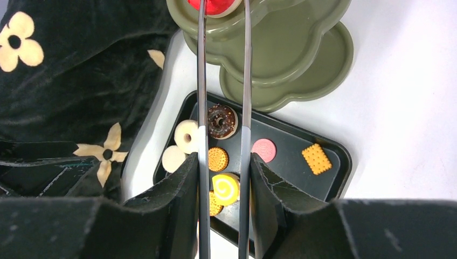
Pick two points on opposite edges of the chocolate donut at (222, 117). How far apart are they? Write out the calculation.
Actual size ≈ 6.8 cm
Opposite edges: (222, 104), (224, 139)
Size in pixels = √((224 − 222)² + (139 − 104)²) = 35 px
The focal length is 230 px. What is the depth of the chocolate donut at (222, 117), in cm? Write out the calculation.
Depth = focal length × actual size / size in pixels = 230 × 6.8 / 35 = 44.7 cm
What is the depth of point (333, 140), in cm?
38.1
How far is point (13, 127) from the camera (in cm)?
40.4
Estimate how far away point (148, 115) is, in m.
0.56
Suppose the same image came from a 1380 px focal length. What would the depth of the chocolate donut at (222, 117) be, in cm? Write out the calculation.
Depth = focal length × actual size / size in pixels = 1380 × 6.8 / 35 = 268.1 cm
